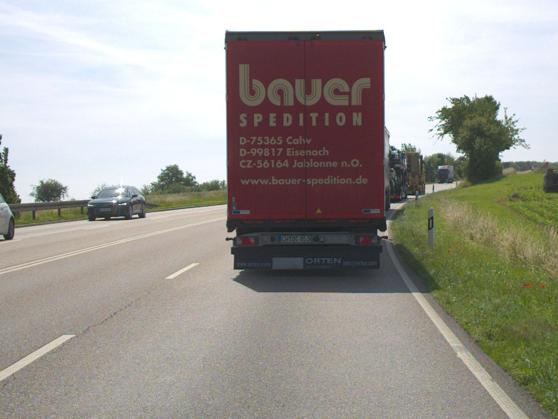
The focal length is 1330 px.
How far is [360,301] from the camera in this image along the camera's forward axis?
17.2m

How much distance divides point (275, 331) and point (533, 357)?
313 centimetres

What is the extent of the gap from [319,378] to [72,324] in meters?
4.71

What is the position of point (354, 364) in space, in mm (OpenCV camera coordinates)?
(638, 1297, 11220)

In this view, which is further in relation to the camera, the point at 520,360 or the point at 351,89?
the point at 351,89

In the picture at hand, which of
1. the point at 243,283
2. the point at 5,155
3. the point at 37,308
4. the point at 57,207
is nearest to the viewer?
the point at 37,308

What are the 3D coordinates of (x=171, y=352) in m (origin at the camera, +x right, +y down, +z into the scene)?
(-0.96, 1.27, 11.96)

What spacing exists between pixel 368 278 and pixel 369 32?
3.85 meters

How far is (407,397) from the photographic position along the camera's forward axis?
9520mm

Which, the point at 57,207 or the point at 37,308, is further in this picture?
the point at 57,207

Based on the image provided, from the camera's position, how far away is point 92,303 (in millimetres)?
16983

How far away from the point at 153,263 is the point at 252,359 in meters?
13.9

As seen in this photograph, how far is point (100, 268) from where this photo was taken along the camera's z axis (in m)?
23.8

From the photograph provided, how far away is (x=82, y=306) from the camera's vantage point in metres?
16.6

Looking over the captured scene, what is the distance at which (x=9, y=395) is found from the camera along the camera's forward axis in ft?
31.8

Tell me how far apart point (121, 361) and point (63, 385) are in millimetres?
1412

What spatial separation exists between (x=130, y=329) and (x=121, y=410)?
16.4 feet

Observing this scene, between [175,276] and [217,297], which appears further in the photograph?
[175,276]

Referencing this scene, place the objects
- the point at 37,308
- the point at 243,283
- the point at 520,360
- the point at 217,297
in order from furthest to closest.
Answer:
the point at 243,283 → the point at 217,297 → the point at 37,308 → the point at 520,360

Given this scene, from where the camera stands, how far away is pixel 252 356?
1182 centimetres

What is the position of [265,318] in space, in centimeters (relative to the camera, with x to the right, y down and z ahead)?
(-15, 121, 1486)

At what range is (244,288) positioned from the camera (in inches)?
757

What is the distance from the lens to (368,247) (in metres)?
20.9
